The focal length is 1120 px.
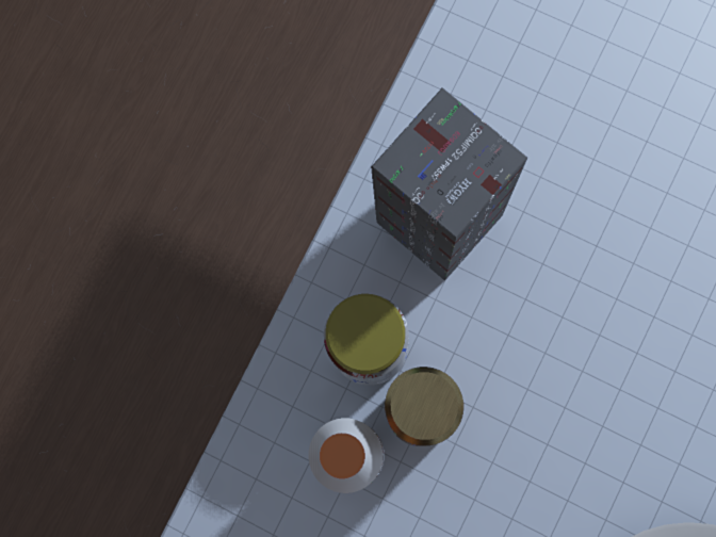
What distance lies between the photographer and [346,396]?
887 mm

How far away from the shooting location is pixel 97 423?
1.648 metres

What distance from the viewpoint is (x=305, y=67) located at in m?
1.723

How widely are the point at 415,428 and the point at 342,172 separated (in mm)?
981

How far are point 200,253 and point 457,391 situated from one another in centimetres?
98.4

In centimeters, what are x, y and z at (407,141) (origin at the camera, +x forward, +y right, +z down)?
(72.9, 3.2, -8.3)

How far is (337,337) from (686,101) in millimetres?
359

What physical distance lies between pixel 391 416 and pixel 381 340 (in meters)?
0.058

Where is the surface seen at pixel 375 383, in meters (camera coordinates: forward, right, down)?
(0.860, 0.013, 0.088)

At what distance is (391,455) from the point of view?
87.9cm

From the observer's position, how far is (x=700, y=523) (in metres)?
0.843

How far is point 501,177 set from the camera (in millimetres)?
723

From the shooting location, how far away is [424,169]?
0.726 m

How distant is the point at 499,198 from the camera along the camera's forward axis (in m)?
0.767

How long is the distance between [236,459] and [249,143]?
89.6 cm

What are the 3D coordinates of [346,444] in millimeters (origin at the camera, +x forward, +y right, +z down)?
(740, -7, 116)

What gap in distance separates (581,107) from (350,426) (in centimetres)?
33.7

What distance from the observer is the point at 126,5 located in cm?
175.1
